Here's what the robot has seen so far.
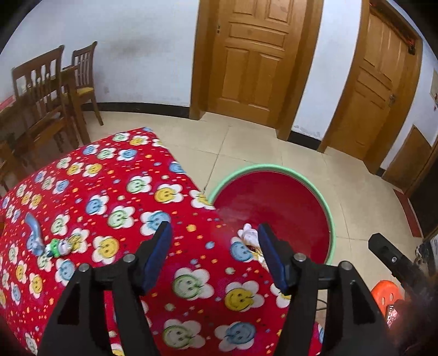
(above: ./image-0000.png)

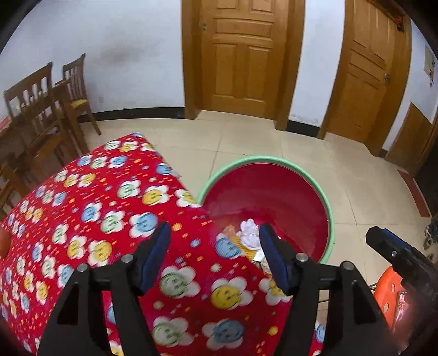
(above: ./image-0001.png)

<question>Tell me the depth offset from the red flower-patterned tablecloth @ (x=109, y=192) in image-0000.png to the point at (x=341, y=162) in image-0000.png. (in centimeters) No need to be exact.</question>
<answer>120cm behind.</answer>
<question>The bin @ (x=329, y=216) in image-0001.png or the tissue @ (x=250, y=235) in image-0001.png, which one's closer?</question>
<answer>Looks like the bin.</answer>
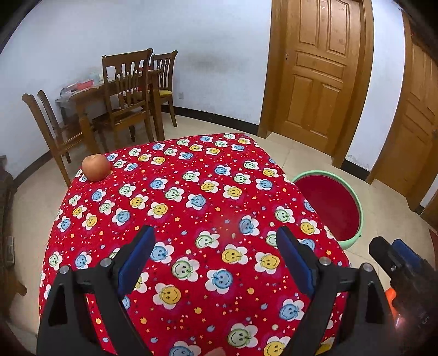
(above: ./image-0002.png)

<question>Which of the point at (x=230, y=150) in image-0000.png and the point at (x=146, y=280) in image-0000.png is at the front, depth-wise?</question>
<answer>Should be the point at (x=146, y=280) in image-0000.png.</answer>
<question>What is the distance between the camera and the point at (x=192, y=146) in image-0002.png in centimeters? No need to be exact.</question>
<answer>Looks like 46cm.</answer>
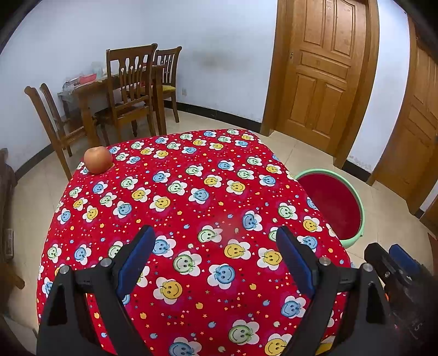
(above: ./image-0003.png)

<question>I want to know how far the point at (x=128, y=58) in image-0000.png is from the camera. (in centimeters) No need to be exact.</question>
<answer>About 119cm.</answer>
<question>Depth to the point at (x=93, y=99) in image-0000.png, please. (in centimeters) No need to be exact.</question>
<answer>Close to 116cm.</answer>
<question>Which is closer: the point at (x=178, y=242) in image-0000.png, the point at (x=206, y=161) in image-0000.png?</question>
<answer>The point at (x=178, y=242) in image-0000.png, I think.</answer>
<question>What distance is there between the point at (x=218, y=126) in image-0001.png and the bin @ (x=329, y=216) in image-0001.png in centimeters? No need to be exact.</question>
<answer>About 138cm apart.</answer>
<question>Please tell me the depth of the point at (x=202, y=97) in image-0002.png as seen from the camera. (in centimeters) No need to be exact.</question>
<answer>Approximately 190cm.</answer>
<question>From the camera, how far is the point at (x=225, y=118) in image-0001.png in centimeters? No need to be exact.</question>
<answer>Depth: 158cm.</answer>
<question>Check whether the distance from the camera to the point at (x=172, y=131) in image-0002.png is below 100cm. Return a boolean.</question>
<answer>False</answer>
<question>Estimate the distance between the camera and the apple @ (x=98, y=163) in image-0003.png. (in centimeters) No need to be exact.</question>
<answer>The camera is 32cm from the apple @ (x=98, y=163) in image-0003.png.</answer>
